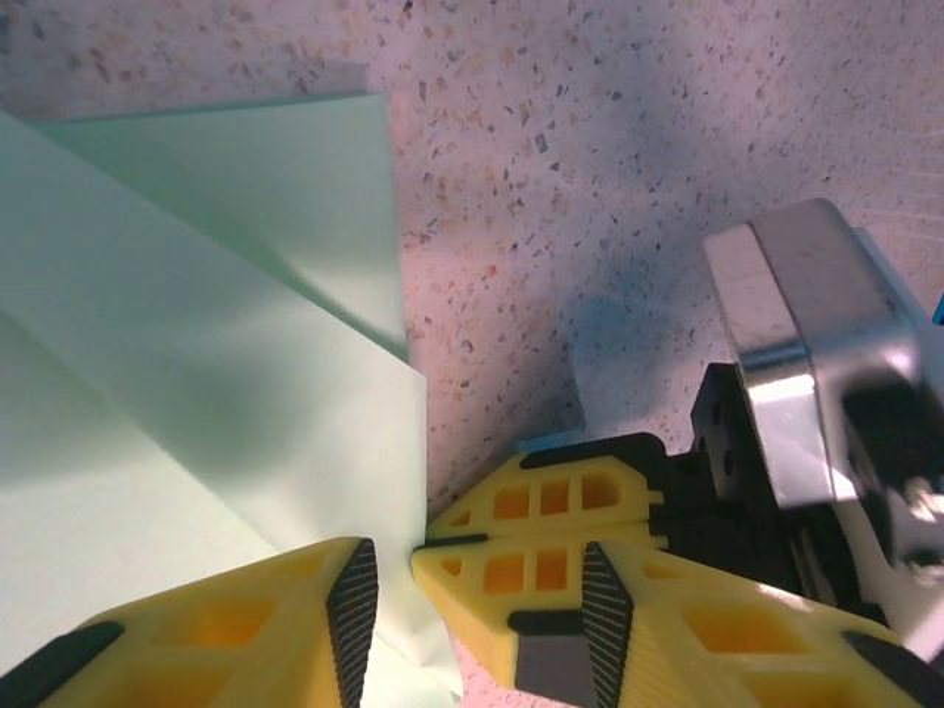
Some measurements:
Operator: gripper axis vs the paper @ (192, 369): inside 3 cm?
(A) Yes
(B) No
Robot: (B)
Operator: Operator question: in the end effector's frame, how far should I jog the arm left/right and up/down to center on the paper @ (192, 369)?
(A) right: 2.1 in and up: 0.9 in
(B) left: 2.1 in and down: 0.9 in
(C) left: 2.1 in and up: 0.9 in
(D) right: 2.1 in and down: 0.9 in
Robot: (C)
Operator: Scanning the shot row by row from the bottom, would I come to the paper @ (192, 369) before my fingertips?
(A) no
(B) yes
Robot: (A)
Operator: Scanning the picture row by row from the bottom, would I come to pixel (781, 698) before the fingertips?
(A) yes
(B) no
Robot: (A)
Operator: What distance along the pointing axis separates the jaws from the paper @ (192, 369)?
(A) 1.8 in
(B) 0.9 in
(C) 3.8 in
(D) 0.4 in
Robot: (B)
